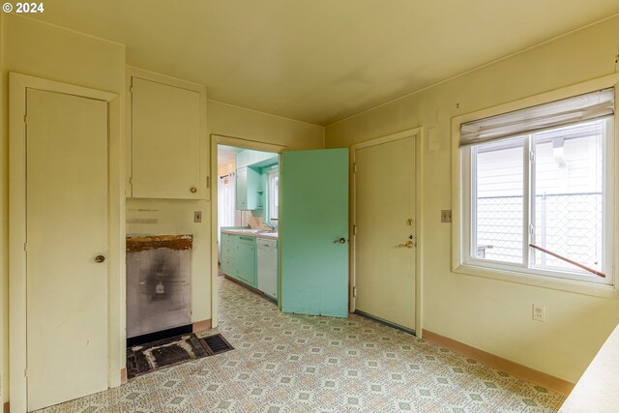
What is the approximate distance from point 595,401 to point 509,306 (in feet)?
6.11

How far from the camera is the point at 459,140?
2.52 metres

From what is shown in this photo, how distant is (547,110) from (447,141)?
734 mm

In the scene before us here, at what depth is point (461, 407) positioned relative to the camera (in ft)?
5.98

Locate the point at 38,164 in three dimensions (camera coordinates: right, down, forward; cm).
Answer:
(-168, -26, 179)

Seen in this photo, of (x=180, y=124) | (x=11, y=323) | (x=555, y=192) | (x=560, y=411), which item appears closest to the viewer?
(x=560, y=411)

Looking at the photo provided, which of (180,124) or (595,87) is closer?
(595,87)

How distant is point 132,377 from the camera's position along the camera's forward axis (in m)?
2.12

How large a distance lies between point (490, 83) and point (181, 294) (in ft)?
11.0

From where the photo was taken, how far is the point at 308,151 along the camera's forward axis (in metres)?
3.53

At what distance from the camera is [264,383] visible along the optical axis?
2.07 metres

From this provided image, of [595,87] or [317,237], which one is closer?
[595,87]

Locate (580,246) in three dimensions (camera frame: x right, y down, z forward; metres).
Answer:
(1.87, 0.27, 1.98)

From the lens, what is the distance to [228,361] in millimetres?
2371

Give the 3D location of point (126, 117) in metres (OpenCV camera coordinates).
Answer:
(-1.51, -0.73, 2.37)

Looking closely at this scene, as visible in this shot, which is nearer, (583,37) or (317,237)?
(583,37)

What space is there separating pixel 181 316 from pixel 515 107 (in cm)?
345

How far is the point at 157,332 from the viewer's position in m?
2.74

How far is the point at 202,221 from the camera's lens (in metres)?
2.96

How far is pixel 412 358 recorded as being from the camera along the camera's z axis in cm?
243

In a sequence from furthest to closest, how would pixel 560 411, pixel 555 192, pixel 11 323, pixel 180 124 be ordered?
1. pixel 180 124
2. pixel 555 192
3. pixel 11 323
4. pixel 560 411

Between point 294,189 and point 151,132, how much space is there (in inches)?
65.0

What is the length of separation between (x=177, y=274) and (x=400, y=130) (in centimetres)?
270
